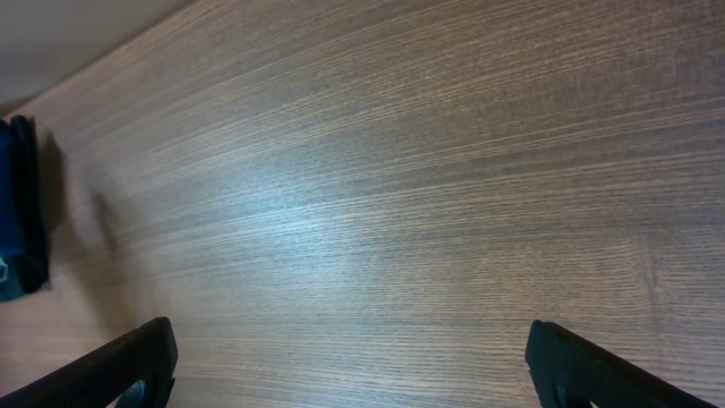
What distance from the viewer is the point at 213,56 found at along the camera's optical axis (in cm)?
36.4

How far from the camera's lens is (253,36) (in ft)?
1.118

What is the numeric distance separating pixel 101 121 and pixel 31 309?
0.995 feet

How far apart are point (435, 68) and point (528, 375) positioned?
0.218m

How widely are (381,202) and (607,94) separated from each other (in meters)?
0.161

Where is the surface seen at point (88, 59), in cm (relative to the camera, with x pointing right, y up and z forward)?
(-33.9, 18.0, 45.6)

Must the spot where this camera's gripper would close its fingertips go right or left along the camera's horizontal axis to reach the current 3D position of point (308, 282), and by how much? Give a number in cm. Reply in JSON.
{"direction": "left", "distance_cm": 4.3}

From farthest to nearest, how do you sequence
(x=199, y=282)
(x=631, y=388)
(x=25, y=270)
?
(x=25, y=270), (x=199, y=282), (x=631, y=388)

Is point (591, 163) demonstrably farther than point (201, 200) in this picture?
No

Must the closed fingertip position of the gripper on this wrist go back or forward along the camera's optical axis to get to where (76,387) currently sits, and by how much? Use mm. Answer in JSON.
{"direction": "back", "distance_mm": 33}

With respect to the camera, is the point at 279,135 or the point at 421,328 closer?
the point at 421,328

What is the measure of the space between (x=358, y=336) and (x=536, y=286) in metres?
0.137

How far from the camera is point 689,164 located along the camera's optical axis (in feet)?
0.662

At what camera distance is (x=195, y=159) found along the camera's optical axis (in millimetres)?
374

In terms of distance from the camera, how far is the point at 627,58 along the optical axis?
0.215 m

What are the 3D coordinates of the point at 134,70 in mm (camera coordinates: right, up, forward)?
(-259, 152, 420)

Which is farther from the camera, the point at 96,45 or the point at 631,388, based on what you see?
the point at 96,45

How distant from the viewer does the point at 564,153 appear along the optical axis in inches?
9.00

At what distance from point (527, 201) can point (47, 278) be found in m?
0.610

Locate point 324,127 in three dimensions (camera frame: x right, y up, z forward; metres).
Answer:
(-0.029, 0.063, 0.306)

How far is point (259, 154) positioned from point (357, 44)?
5.08 inches

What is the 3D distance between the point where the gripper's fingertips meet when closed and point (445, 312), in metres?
0.182

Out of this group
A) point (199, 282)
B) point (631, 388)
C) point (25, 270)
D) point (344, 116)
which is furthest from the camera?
point (25, 270)

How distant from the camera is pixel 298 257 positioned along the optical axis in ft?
1.039

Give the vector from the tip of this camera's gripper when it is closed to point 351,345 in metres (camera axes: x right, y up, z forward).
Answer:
(-0.006, -0.079, 0.198)

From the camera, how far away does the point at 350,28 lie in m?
0.296

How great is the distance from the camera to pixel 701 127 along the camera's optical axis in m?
0.200
